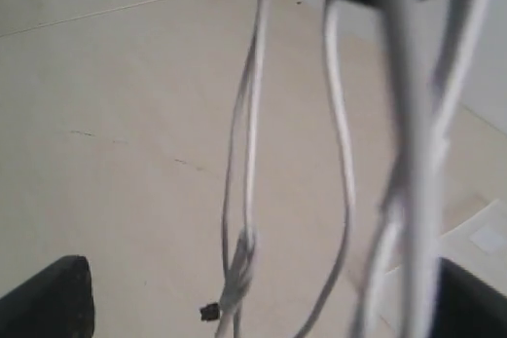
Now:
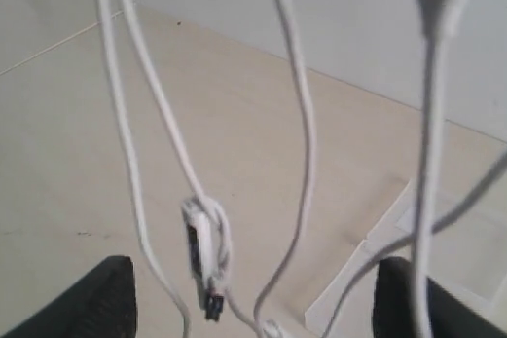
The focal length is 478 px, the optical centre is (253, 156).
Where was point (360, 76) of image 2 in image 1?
[465, 95]
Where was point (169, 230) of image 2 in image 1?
[255, 180]
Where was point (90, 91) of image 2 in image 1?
[207, 41]
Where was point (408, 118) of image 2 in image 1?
[502, 146]
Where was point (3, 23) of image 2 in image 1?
out of view
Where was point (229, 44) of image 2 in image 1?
[342, 33]
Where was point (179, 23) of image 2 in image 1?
[299, 3]
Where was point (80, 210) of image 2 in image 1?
[180, 141]
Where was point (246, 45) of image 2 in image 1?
[358, 38]
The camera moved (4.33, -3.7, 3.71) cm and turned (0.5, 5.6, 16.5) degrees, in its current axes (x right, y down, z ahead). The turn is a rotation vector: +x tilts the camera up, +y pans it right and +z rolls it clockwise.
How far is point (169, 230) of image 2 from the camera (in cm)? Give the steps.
Same point in image 1: (255, 180)
Lens distortion: small
Corrected for the turn = (255, 180) rotated by (-0.5, -5.6, -16.5) degrees = (216, 189)
Disparity in x = 216 − 169 = 47 px
Pixels from centre = 216 − 253 = -37 px
Depth = (focal length × move right − pixels from centre × move ahead) ÷ disparity = (478 × 4.33 − (-37) × 3.71) ÷ 47 = (2069.74 − (-137.27)) ÷ 47 = 2207.01 ÷ 47 = 47.0 cm
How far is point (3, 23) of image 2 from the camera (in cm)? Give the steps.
Same point in image 1: out of view, so can't triangulate
Estimated depth ≈ 83.6 cm
